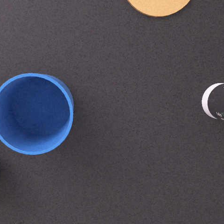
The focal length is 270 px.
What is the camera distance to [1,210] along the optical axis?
0.346 m

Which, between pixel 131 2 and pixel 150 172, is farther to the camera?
pixel 150 172

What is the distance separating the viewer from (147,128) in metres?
0.358

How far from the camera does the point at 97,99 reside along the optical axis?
13.59 inches

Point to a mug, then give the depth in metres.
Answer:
[29, 111], 0.331 metres

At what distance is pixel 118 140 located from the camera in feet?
1.166

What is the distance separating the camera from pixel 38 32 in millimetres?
325

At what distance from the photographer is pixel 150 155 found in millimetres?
364

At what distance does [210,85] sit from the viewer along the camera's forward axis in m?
0.362

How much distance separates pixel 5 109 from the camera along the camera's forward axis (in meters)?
0.294

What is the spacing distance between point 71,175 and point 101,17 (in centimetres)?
20.5

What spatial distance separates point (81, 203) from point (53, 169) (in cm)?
6.0

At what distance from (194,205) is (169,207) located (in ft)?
0.112

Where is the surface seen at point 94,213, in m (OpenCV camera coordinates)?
(-0.024, 0.137, 0.364)

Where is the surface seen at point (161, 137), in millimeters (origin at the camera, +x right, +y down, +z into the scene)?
(64, 33, 363)

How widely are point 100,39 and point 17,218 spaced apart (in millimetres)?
259
